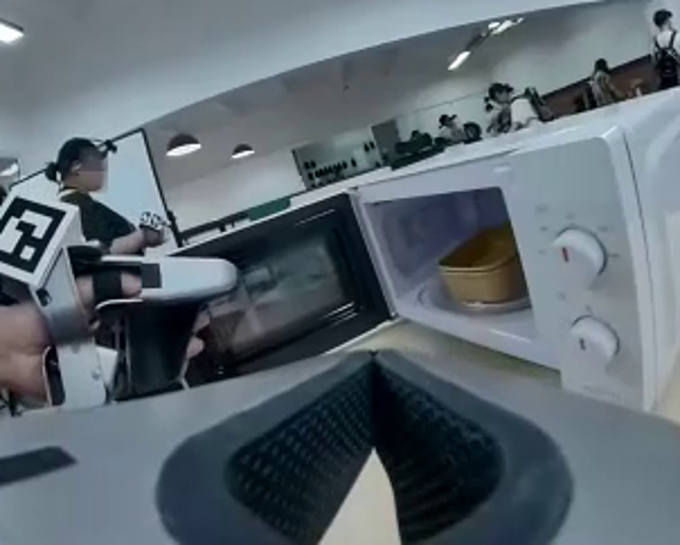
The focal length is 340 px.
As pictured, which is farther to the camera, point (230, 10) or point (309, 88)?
point (309, 88)

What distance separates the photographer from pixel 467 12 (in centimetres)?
245.0

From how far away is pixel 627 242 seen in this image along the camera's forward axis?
17.2cm

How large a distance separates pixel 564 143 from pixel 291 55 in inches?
121.01

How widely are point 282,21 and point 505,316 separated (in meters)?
3.163

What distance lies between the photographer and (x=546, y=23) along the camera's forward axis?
3.177 meters

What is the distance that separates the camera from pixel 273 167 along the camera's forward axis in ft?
13.930

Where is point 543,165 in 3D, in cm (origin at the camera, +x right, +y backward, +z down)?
(14.0, -19.9, -6.8)

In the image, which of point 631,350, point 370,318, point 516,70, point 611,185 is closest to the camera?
point 611,185

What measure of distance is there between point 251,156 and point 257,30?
1834 millimetres

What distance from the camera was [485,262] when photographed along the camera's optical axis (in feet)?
1.627

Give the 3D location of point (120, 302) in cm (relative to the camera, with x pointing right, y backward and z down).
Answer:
(-15.1, -22.5, 2.7)

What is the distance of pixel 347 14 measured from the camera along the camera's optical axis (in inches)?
97.24

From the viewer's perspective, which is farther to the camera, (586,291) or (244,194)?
(244,194)

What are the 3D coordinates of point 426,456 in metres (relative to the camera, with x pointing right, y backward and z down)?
(0.023, -0.094, 0.053)

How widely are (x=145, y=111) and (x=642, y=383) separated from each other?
11.793ft

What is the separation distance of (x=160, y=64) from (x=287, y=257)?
10.438ft

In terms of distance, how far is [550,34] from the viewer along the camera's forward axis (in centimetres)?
323.5

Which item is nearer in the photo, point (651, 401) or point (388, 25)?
point (651, 401)

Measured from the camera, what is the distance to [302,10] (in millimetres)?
2450

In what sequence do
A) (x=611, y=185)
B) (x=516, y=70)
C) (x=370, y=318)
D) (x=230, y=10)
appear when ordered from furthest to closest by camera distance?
1. (x=516, y=70)
2. (x=230, y=10)
3. (x=370, y=318)
4. (x=611, y=185)

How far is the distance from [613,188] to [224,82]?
3211 mm

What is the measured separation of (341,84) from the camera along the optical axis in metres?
3.850
